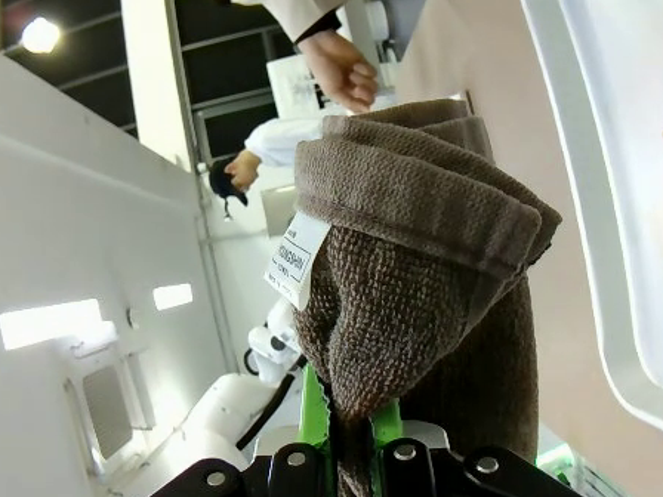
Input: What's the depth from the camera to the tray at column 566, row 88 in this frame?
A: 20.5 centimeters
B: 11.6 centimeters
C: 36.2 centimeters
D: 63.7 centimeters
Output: C: 36.2 centimeters
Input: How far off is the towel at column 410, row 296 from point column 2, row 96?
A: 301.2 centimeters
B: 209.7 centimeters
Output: A: 301.2 centimeters
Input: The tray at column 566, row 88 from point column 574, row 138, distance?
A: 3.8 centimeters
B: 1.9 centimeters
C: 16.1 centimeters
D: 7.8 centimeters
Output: A: 3.8 centimeters
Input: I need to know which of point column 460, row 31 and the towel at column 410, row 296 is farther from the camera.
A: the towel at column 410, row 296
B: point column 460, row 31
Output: B: point column 460, row 31
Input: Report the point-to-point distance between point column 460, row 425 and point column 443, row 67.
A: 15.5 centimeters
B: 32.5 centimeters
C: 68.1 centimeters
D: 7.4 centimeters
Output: C: 68.1 centimeters
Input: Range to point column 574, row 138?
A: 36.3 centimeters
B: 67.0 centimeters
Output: A: 36.3 centimeters
